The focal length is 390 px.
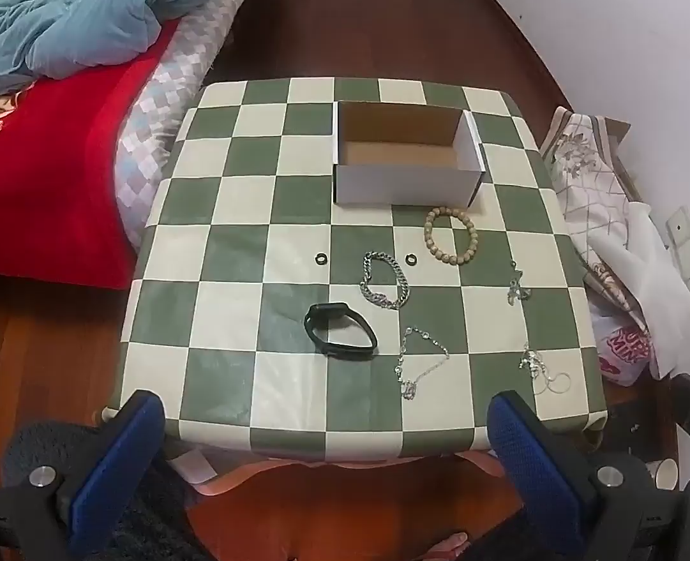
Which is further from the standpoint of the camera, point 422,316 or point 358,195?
point 358,195

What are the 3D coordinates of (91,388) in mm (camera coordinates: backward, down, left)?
(-779, 264, 610)

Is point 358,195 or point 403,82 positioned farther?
point 403,82

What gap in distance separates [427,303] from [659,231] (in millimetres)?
877

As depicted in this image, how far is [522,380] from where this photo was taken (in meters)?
0.395

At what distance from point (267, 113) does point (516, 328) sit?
1.562 ft

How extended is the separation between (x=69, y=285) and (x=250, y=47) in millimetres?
1203

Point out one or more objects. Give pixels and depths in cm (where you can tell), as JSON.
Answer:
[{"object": "silver chain bracelet", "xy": [383, 281]}, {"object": "wooden bead bracelet", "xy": [450, 234]}, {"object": "black band", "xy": [339, 329]}, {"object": "bed", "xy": [1, 201], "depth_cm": 49.9}, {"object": "empty white cardboard box", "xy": [407, 177], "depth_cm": 44.8}, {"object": "green-and-cream checked table", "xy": [226, 355], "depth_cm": 39.8}]

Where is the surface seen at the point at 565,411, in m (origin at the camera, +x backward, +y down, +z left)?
(-0.378, 0.148, -0.253)

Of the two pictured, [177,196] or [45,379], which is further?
[45,379]

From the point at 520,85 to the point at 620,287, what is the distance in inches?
42.79

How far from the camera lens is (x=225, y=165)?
20.43 inches

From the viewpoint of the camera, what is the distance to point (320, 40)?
4.772 ft

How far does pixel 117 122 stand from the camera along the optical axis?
507 mm

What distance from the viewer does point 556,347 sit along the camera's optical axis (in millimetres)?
413

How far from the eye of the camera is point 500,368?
0.401 metres

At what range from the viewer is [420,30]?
5.040 feet

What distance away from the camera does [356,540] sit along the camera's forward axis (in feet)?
2.209
